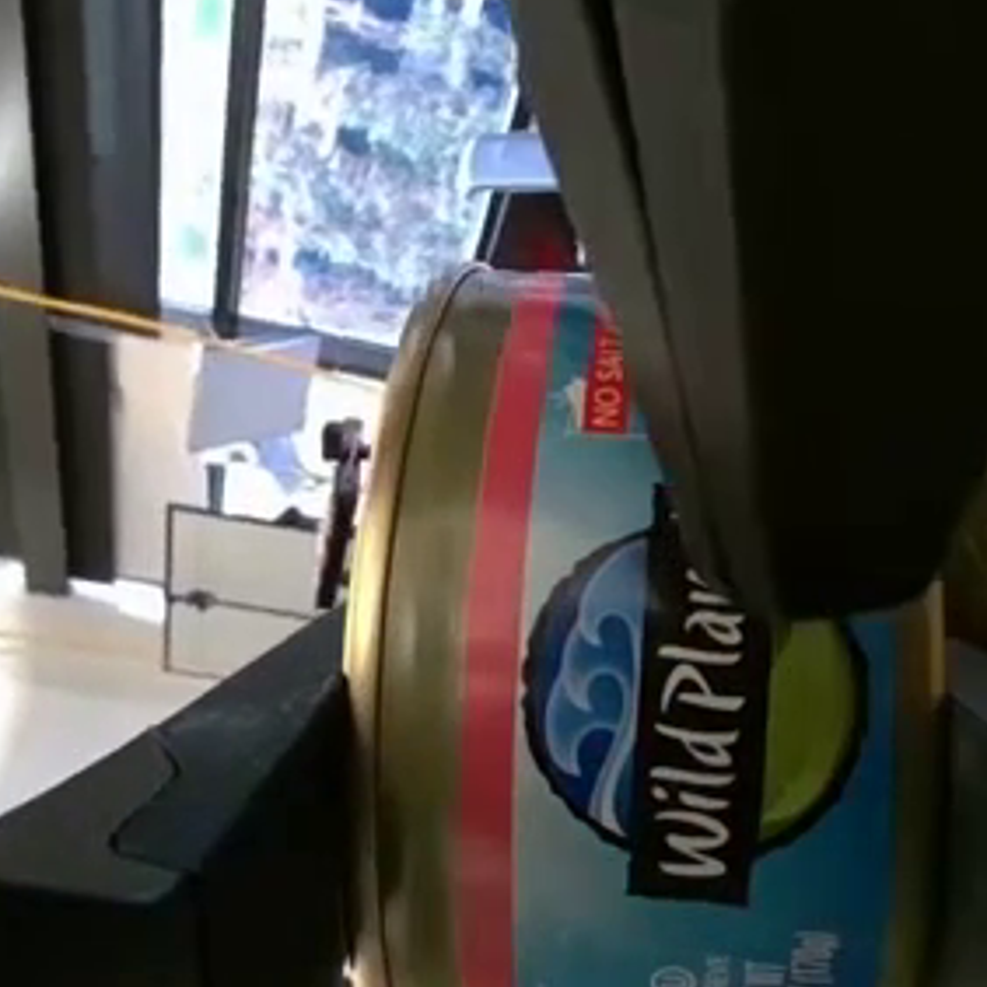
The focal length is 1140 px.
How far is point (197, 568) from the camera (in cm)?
368.2
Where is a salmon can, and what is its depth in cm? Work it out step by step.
Pixel: (645, 757)
Edges: (348, 663), (939, 663)
Apparent size = 939 - 348 = 591 px
Real size ~ 4.4 cm
Depth = focal length * real size / apparent size = 1140 * 4.4 / 591 = 8.5 cm
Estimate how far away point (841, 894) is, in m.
0.080
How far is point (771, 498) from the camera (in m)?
0.067
